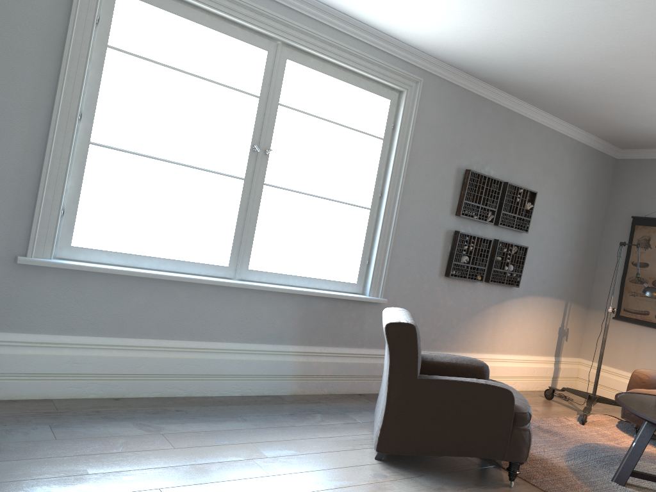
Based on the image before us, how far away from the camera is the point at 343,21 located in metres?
4.04

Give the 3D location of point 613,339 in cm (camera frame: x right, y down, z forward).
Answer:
(310, 105, 617)

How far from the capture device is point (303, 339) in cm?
420

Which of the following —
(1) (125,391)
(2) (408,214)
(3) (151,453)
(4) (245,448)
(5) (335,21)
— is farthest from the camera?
(2) (408,214)

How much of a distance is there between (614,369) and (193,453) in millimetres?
4998

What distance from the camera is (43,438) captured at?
2.67m

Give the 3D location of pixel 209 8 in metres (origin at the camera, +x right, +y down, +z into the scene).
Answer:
(-0.73, -1.44, 3.50)

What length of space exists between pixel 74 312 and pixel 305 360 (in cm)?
166

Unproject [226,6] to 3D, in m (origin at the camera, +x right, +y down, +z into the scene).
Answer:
(-0.63, -1.47, 3.55)

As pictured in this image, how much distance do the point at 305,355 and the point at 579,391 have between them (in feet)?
9.12

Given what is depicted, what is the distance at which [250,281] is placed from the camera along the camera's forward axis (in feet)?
12.9

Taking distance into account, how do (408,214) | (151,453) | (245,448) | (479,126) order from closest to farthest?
1. (151,453)
2. (245,448)
3. (408,214)
4. (479,126)

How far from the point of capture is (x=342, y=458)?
3.11 meters

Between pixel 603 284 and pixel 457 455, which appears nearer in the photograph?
pixel 457 455

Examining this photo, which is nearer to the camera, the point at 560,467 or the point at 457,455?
the point at 457,455

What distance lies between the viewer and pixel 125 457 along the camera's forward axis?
2.63m

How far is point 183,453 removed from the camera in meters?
2.79

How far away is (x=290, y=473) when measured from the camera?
2788 mm

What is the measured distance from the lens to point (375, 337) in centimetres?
461

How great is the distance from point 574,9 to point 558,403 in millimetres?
3740

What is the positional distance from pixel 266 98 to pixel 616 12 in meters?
2.18

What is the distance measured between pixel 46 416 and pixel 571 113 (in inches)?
193
